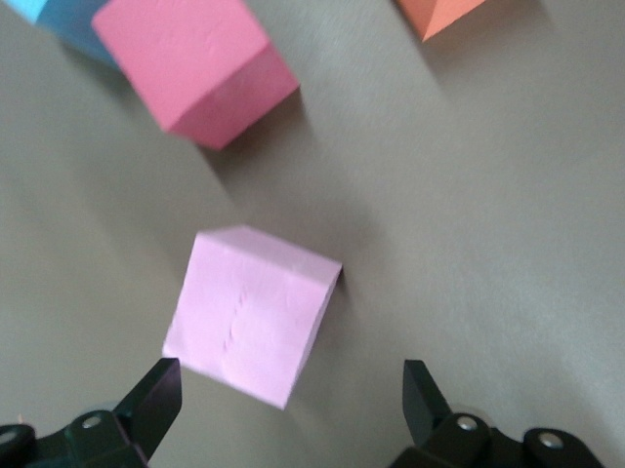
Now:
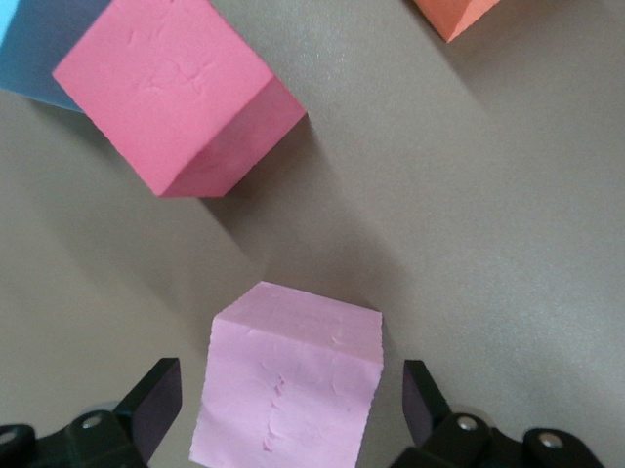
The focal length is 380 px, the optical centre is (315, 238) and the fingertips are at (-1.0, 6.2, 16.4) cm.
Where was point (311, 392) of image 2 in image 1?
[268, 304]
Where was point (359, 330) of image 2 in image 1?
[318, 266]
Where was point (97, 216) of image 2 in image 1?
[108, 155]
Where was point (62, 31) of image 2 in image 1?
out of view
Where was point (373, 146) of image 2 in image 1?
[352, 120]
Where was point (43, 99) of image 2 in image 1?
[76, 46]
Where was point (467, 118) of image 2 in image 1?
[433, 106]
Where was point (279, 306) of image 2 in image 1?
[254, 241]
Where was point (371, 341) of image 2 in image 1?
[325, 273]
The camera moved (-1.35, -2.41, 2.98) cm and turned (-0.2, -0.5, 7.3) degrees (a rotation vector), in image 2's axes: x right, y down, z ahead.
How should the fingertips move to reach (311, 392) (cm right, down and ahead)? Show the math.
Match in image 1: (268, 304)
Lens distortion: small
With the camera's turn undone = (268, 304) rotated by (0.2, 0.5, -7.3) degrees = (280, 308)
Shift in y = 308 - 392 = -84 px
Pixels from centre = 308 - 238 = 70 px
Depth = (focal length × move down - pixels from centre × move ahead) / shift = (380 × (-2.41) - 70 × 2.98) / (-84) = (-915.8 - 208.6) / (-84) = -1124.4 / (-84) = 13.4 cm
Right of the camera = (x - centre x) × depth / focal length = (311 - 315) × 13.4 / 380 = -0.1 cm
Down from the camera = (y - centre y) × depth / focal length = (392 - 238) × 13.4 / 380 = 5.4 cm
Offset = (right, down, depth) - fingertips = (-0.1, 5.4, 13.4) - (-1.0, 6.2, 16.4) = (0.9, -0.8, -3.0) cm
Between the fingers? maybe
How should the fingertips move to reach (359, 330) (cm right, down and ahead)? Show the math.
Match in image 1: (318, 266)
Lens distortion: small
With the camera's turn undone = (318, 266) rotated by (0.2, 0.5, -7.3) degrees = (325, 264)
Shift in y = 264 - 330 = -66 px
Pixels from centre = 264 - 238 = 26 px
Depth = (focal length × move down - pixels from centre × move ahead) / shift = (380 × (-2.41) - 26 × 2.98) / (-66) = (-915.8 - 77.48) / (-66) = -993.28 / (-66) = 15.0 cm
Right of the camera = (x - centre x) × depth / focal length = (359 - 315) × 15.0 / 380 = 1.7 cm
Down from the camera = (y - centre y) × depth / focal length = (330 - 238) × 15.0 / 380 = 3.6 cm
Offset = (right, down, depth) - fingertips = (1.7, 3.6, 15.0) - (-1.0, 6.2, 16.4) = (2.7, -2.6, -1.4) cm
Between the fingers? no
